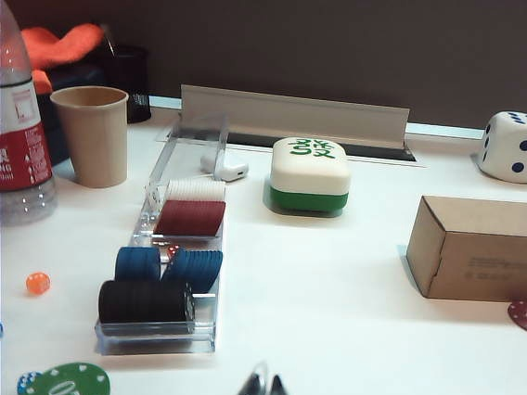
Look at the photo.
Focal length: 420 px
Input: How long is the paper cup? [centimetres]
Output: 11.0
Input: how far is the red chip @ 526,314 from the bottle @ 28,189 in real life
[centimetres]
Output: 44.5
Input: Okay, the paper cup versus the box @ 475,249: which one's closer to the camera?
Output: box
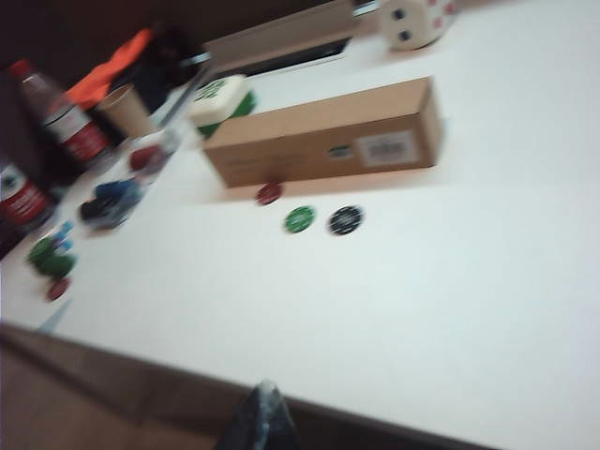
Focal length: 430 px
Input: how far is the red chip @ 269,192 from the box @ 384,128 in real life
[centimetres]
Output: 17.8
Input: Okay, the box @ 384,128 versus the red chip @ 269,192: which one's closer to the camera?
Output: box
